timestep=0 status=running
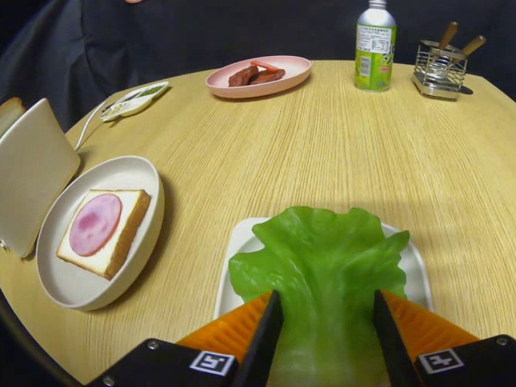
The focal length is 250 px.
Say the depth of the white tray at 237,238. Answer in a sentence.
The range from the camera to the white tray at 237,238 is 7.8 in.
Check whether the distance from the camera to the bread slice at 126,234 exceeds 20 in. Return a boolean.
False
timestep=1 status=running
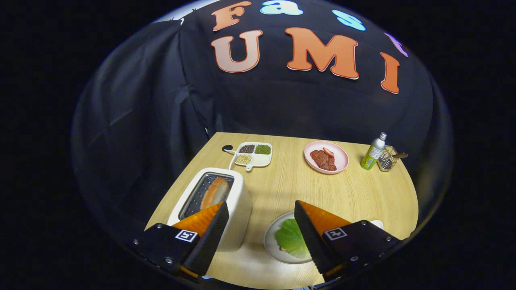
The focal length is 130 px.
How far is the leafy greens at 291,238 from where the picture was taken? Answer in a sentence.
From where the picture was taken, the leafy greens at 291,238 are about 9.9 in away.
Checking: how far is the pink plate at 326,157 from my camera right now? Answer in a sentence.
From the lens, the pink plate at 326,157 is about 19.3 in away.
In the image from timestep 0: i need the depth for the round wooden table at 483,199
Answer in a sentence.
The distance between the lens and the round wooden table at 483,199 is 6.8 in.
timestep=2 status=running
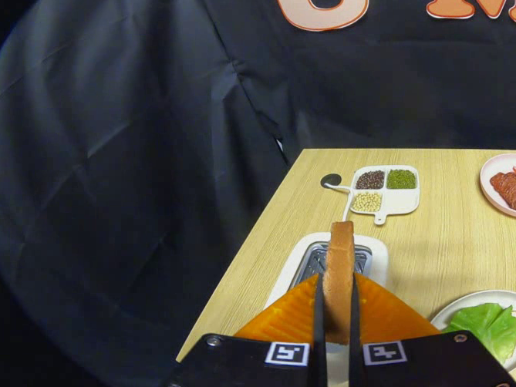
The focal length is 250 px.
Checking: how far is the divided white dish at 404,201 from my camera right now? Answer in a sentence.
From where the picture was taken, the divided white dish at 404,201 is about 17.5 in away.
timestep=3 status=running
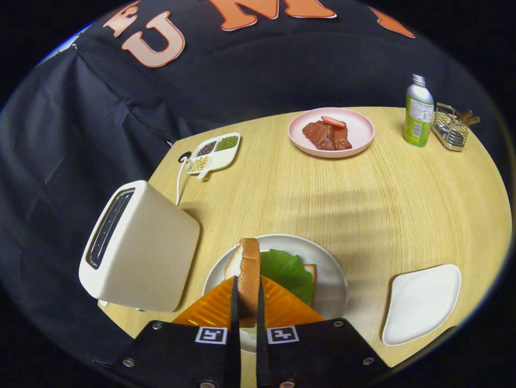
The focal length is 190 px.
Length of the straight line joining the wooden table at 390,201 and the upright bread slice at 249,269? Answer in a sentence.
The distance separating the wooden table at 390,201 and the upright bread slice at 249,269 is roughly 10.5 in.
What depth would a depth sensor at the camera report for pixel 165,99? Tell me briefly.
Pixel 165,99 has a depth from the camera of 28.7 in.
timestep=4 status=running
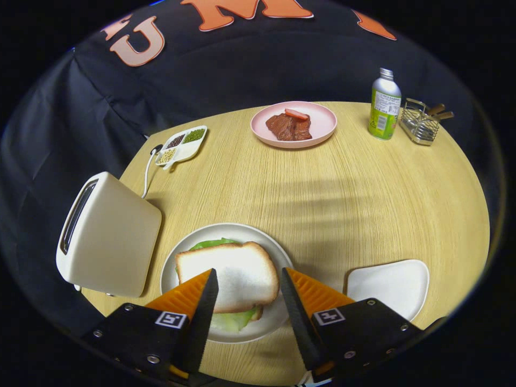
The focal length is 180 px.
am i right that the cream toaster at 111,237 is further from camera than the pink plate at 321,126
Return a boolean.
False
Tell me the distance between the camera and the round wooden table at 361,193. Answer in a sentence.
The camera is separated from the round wooden table at 361,193 by 10.2 in.
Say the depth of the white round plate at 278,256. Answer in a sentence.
The white round plate at 278,256 has a depth from the camera of 8.2 in.
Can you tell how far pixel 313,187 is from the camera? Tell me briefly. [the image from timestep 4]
Pixel 313,187 is at a depth of 11.4 in.
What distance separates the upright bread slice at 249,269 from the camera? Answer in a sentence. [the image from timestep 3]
Seen from the camera, the upright bread slice at 249,269 lies at a depth of 5.0 in.
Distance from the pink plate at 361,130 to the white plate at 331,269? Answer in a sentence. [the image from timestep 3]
The real-world distance between the white plate at 331,269 and the pink plate at 361,130 is approximately 14.6 in.
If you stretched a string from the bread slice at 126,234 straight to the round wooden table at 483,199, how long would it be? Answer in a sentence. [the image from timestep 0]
The direct distance between the bread slice at 126,234 and the round wooden table at 483,199 works out to 13.6 in.
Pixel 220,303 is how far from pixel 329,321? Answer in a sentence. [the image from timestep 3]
The real-world distance between pixel 329,321 and pixel 220,303 is approximately 2.6 in.
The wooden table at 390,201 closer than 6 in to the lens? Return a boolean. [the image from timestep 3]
False
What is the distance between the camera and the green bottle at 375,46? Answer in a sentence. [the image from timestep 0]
In camera coordinates, the green bottle at 375,46 has a depth of 11.5 in.
